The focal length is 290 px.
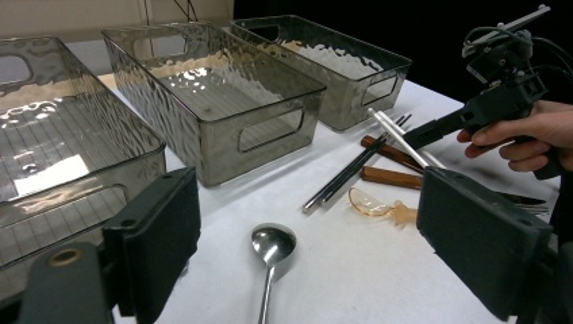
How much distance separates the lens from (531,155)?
0.299 m

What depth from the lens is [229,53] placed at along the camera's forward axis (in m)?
0.443

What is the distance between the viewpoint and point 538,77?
0.284m

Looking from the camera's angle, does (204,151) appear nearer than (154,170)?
No

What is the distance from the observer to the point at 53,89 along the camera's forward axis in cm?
35.5

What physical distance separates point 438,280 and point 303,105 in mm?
200

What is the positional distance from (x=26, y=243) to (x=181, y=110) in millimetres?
152

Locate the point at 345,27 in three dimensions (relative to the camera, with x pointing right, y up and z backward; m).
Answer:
(0.216, 0.480, -1.044)

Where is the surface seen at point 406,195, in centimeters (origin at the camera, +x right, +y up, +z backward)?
(13.0, -3.6, -31.4)

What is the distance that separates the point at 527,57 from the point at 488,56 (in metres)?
0.038

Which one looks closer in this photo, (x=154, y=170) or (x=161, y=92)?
(x=154, y=170)

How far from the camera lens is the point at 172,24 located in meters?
0.421

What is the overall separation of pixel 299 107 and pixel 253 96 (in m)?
0.147

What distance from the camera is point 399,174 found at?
0.322m

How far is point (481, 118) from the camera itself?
297 millimetres

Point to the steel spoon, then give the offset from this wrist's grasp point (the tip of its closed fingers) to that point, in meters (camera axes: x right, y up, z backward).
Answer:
[270,246], offset (-0.022, -0.062, -0.123)

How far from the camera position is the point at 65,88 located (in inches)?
14.23

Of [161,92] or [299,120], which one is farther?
[299,120]
